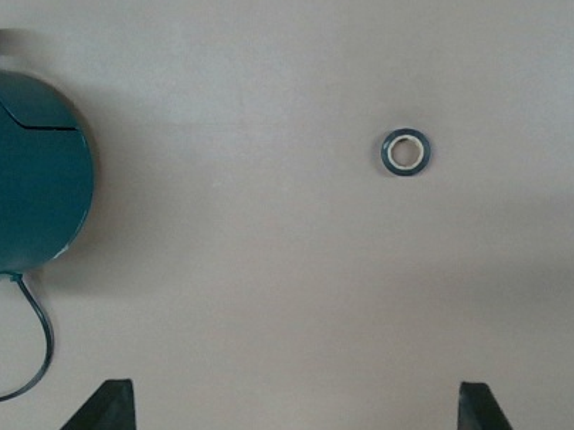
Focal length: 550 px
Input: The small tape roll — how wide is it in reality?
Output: The small tape roll: about 2.1 inches.
